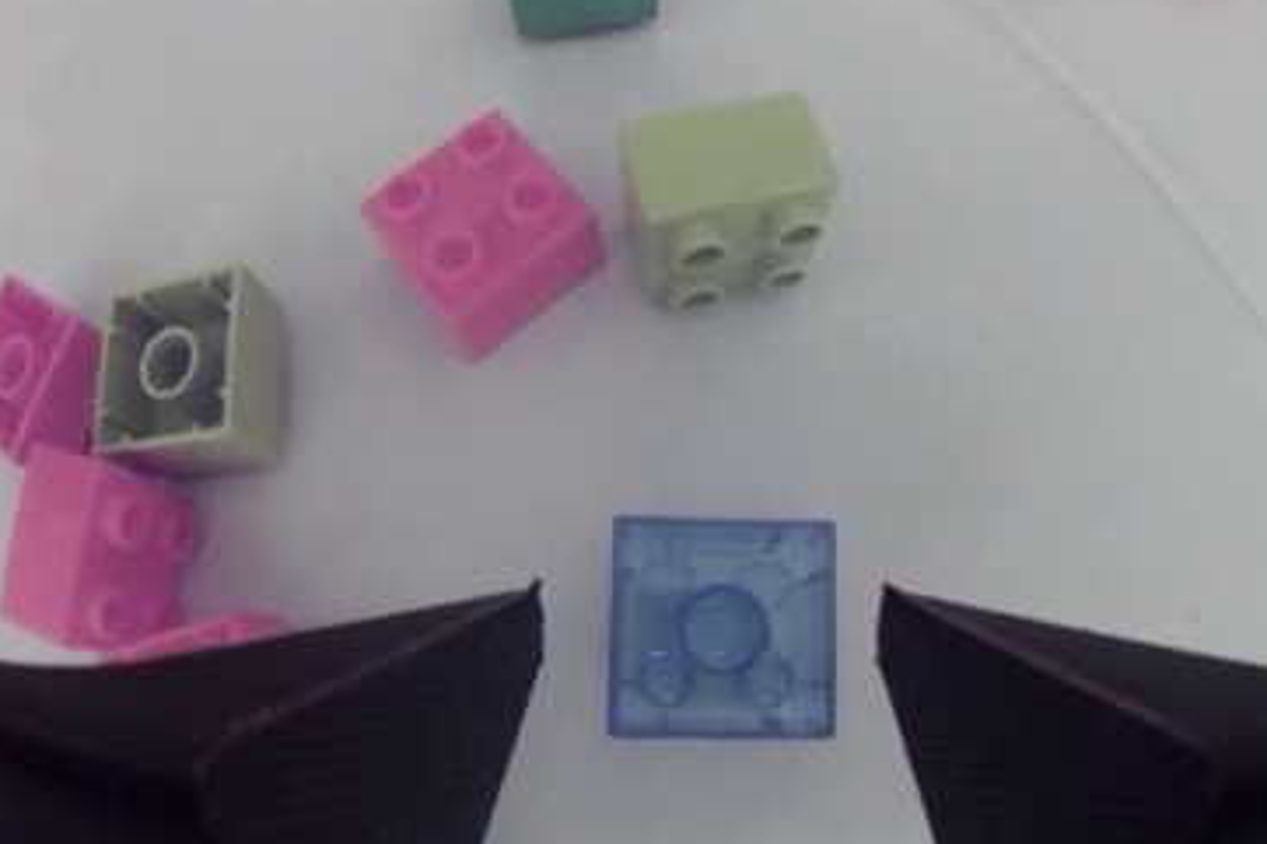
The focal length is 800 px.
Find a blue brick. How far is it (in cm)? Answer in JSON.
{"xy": [726, 583], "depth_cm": 11.0}
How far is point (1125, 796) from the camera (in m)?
0.054
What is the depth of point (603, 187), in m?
0.153
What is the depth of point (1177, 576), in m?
0.135
